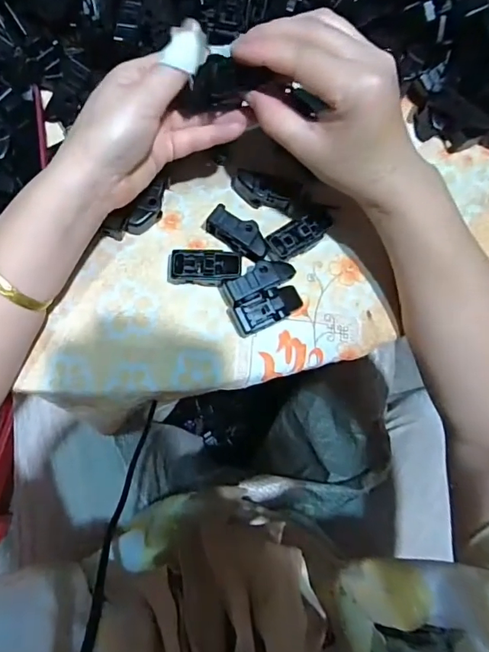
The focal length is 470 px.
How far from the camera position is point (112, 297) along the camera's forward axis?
328 millimetres

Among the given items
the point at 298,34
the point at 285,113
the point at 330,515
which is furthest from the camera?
the point at 330,515

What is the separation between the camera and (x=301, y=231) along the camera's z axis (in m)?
0.339

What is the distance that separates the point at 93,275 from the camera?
329 millimetres

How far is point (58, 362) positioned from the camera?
0.315 meters

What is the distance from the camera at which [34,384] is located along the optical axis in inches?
12.31

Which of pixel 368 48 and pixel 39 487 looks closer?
pixel 368 48

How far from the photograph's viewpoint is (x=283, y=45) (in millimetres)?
243

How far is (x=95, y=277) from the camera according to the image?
32.9 cm

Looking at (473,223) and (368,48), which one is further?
(473,223)

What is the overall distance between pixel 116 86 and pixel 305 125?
10.9 centimetres

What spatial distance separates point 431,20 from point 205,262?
10.02 inches

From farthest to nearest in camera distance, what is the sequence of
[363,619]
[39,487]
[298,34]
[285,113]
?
[39,487]
[363,619]
[285,113]
[298,34]

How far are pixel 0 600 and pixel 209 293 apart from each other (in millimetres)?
215

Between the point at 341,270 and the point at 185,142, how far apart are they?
0.148 meters

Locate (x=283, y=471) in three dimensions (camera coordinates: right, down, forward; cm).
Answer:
(4.9, 21.7, 77.1)

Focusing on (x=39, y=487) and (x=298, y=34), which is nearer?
(x=298, y=34)

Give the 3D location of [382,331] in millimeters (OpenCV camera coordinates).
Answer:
(92, 0, 353)

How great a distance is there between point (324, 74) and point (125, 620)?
1.063 ft

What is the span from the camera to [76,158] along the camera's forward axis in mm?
235

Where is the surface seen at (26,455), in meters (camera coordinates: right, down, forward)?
(-0.262, 0.150, 0.540)

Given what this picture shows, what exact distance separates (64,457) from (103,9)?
0.449 meters

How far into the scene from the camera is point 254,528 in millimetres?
462
